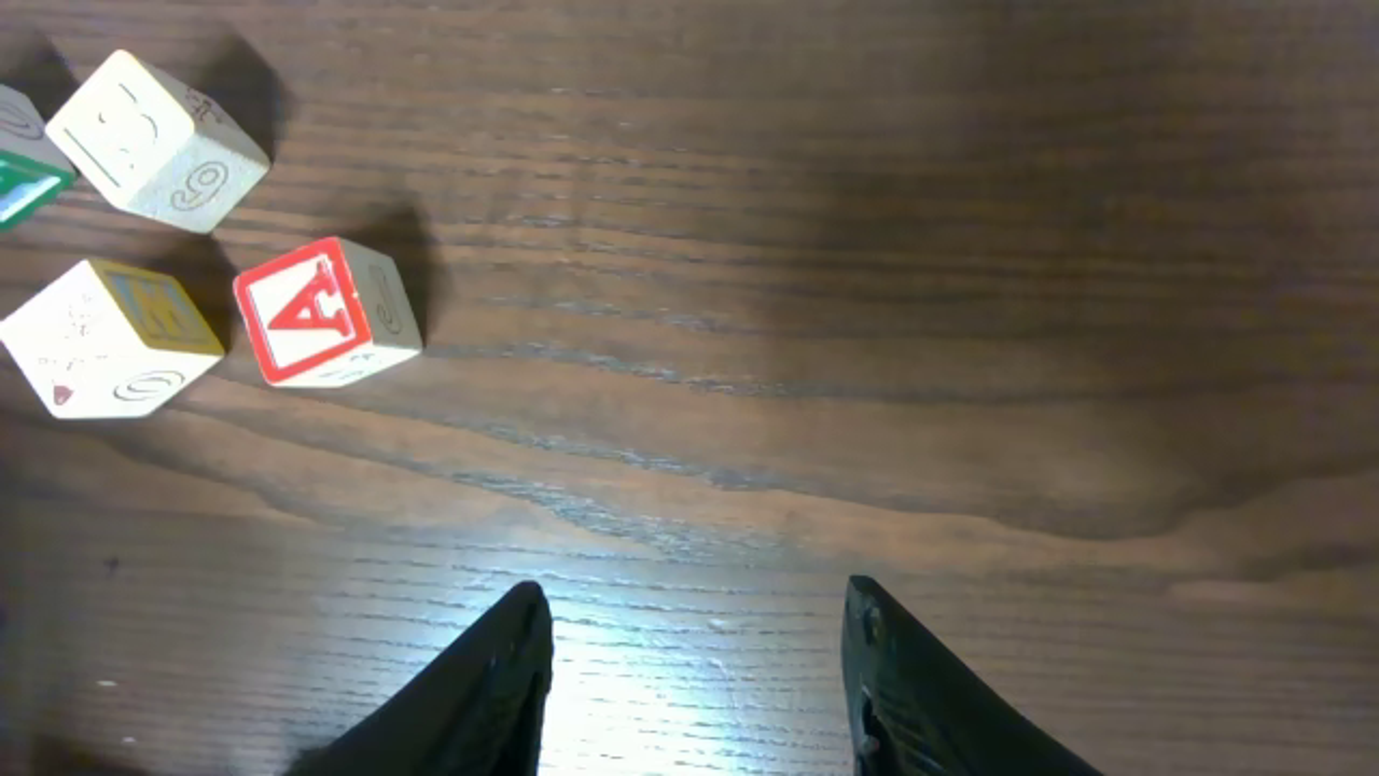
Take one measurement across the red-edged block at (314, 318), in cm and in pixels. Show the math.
Physical size: about 3.9 cm
Opposite edges: (250, 341), (400, 288)
Size in the image = sqrt((400 - 250)^2 + (341 - 288)^2) = 159 px
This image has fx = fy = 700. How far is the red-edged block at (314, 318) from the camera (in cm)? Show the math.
Distance from the camera = focal length * physical size / size in the image = 700 * 3.9 / 159 = 17.2 cm
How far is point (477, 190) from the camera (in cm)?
20.0
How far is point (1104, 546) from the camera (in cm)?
18.6
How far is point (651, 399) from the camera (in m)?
0.20
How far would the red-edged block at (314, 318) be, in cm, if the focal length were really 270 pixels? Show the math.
Distance from the camera = focal length * physical size / size in the image = 270 * 3.9 / 159 = 6.6 cm
